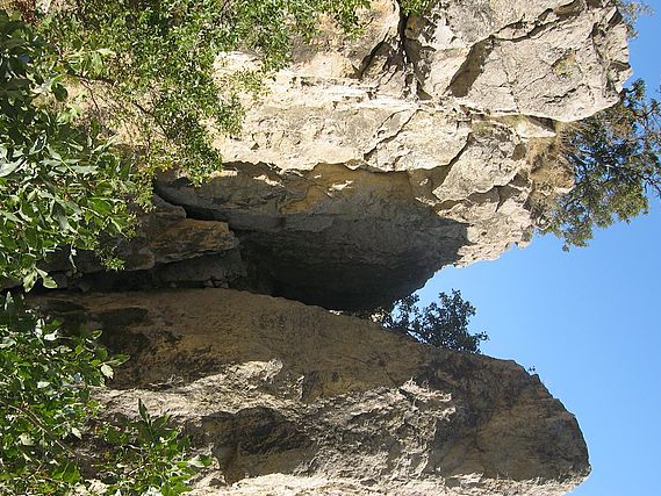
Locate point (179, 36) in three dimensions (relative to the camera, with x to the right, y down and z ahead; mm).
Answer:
(-2418, -3379, 12235)

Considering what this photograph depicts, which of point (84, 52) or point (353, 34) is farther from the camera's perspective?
point (353, 34)

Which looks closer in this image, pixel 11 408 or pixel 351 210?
pixel 11 408

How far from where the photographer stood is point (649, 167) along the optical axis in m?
19.8

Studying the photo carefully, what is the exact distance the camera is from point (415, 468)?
48.1 ft

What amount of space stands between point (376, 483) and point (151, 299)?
6.04 m

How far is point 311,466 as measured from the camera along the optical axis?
1400 centimetres

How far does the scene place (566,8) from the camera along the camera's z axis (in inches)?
605

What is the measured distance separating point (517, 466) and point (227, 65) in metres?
9.83

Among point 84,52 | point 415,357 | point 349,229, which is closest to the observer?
point 84,52

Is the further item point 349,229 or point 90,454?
point 349,229

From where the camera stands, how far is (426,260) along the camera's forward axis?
20610 mm

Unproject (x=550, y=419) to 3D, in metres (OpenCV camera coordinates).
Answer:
(4.80, 3.76, 16.31)

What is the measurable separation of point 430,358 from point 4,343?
972cm

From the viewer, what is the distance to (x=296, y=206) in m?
18.2

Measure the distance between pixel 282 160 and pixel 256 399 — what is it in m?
5.64

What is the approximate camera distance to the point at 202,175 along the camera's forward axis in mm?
14737

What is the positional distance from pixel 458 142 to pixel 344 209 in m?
3.17

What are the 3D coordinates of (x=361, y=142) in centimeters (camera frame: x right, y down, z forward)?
(71, -238, 1713)

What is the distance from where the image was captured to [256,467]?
13725 millimetres

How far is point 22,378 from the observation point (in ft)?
29.6

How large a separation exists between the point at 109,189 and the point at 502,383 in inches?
430

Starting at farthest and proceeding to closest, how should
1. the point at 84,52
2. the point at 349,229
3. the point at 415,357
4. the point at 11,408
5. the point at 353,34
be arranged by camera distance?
the point at 349,229 > the point at 415,357 > the point at 353,34 > the point at 84,52 > the point at 11,408
